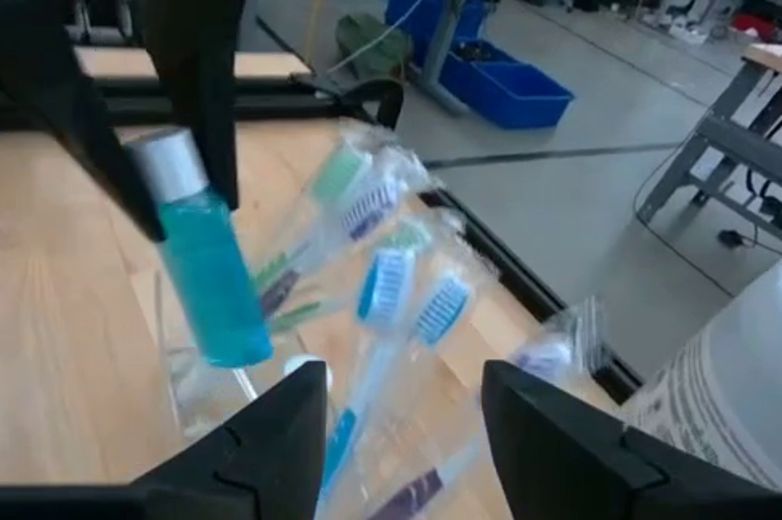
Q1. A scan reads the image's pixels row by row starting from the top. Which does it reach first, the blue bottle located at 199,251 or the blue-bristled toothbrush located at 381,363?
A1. The blue bottle.

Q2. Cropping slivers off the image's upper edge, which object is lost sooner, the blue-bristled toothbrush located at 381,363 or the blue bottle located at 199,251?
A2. The blue bottle.

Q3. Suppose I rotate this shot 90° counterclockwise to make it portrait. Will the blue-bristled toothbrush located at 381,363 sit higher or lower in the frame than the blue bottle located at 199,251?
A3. Higher.

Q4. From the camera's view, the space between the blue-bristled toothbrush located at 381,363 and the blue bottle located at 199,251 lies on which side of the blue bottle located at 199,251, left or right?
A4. Right.

